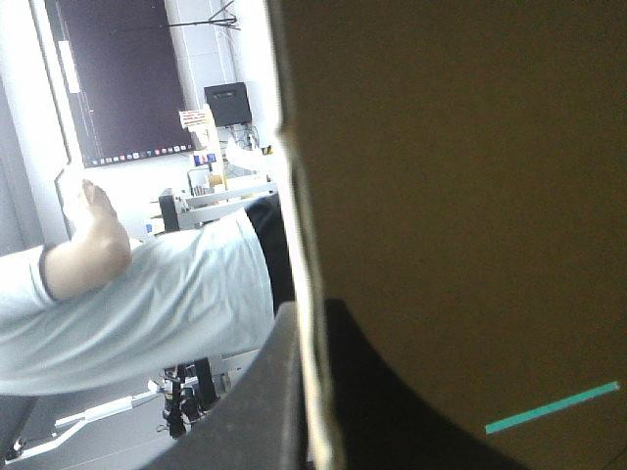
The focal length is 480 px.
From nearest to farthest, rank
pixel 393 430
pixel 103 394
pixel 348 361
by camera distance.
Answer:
pixel 393 430 < pixel 348 361 < pixel 103 394

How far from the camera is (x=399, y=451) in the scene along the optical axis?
0.06m

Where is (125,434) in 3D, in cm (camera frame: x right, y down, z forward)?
(-141.7, 172.7, 377.6)

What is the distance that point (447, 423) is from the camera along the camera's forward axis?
0.07 meters

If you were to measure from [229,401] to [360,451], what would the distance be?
0.02 m

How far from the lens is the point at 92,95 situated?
14.093 feet

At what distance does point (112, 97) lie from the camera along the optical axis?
4327mm

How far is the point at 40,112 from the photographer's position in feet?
14.04

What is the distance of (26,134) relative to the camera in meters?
4.28

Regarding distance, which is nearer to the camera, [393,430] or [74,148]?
[393,430]

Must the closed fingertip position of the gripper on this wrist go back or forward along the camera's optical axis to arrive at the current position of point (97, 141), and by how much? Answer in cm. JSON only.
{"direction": "forward", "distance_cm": 421.6}

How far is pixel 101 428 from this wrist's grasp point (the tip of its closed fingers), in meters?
4.39

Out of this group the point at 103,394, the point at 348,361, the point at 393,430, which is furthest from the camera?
the point at 103,394

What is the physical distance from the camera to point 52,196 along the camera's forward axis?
4375 millimetres

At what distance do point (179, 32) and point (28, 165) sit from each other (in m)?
1.78

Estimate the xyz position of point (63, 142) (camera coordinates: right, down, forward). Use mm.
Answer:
(-2179, -607, 4324)

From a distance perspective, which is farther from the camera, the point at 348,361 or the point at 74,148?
the point at 74,148

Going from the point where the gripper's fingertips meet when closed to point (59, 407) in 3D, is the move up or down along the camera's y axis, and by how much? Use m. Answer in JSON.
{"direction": "down", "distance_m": 1.624}

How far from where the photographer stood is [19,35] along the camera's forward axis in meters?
4.17

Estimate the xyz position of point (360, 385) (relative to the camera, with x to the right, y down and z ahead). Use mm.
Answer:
(8, 28, 79)

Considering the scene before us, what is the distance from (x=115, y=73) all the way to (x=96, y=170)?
875 mm

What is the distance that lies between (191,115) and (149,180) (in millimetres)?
721

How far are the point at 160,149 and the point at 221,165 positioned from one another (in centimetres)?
77.6

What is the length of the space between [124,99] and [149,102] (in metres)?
0.21

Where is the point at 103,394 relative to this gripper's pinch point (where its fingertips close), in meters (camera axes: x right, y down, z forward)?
(-1.769, 1.542, 4.073)

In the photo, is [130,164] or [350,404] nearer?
[350,404]

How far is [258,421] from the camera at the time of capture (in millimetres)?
70
